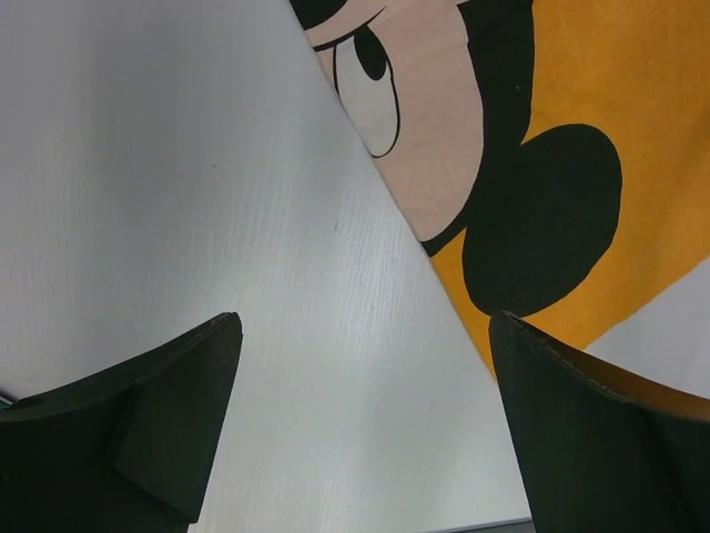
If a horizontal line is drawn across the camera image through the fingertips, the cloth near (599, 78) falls above it.
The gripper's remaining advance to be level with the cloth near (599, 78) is 0.238m.
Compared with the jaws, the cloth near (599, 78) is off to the right.
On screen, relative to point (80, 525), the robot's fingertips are higher.
